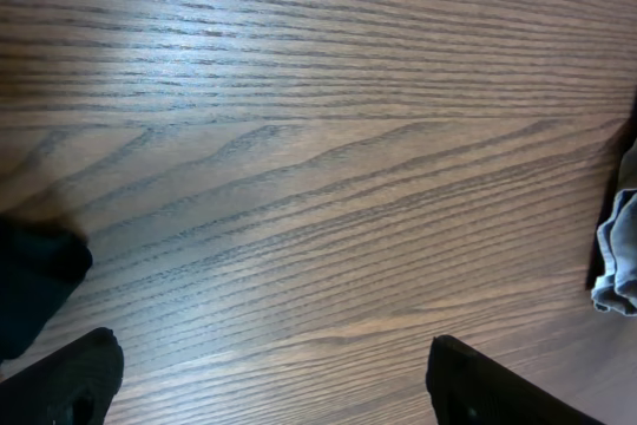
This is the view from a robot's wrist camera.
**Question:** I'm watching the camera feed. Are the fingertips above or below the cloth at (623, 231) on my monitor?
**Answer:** In the photo, the fingertips are below the cloth at (623, 231).

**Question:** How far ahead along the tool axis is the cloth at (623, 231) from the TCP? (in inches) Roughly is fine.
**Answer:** Estimated 8 in.

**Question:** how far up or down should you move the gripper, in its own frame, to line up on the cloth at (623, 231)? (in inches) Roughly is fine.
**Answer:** Shift 3 in down.

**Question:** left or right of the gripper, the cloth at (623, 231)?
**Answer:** It's right for the cloth at (623, 231).

